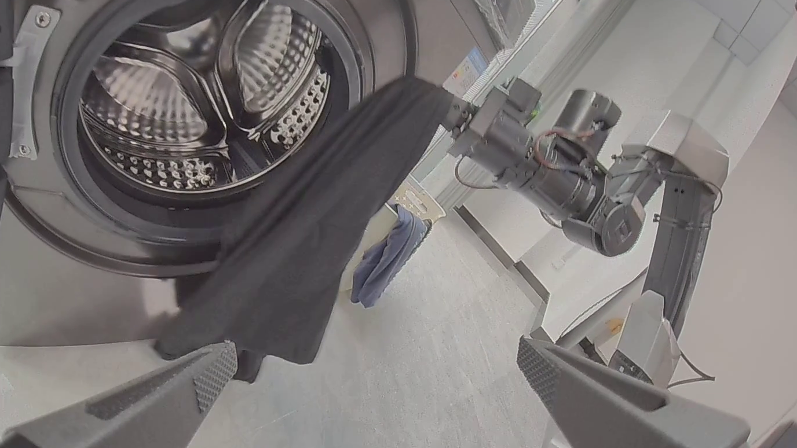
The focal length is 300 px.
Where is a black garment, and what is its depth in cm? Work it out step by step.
Position in the image: (269, 295)
Endpoints: (252, 192), (352, 253)
Size in the image = √((352 - 252)² + (253 - 192)²) = 117 px
Actual size ≈ 12.3 cm
Distance from the camera = focal length · actual size / size in the image = 300 · 12.3 / 117 = 31.5 cm
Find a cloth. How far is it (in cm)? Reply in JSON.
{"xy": [384, 258], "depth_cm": 74.8}
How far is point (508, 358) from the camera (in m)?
1.264
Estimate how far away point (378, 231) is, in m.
0.765
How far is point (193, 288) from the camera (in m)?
0.418
